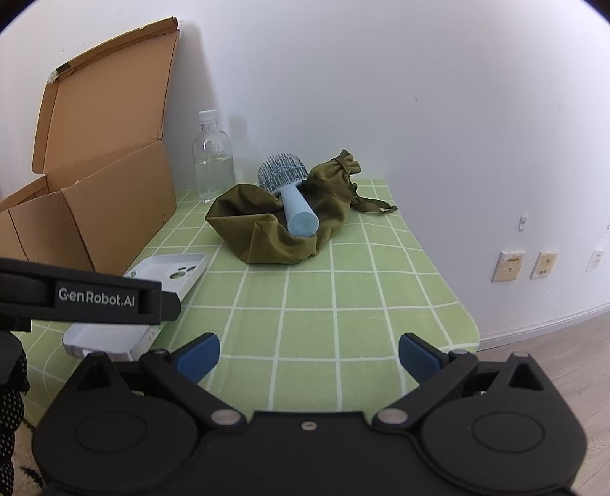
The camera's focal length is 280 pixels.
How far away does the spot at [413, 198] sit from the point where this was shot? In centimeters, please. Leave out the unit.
50.3

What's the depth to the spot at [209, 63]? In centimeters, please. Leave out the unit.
35.1

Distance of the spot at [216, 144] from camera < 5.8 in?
No.

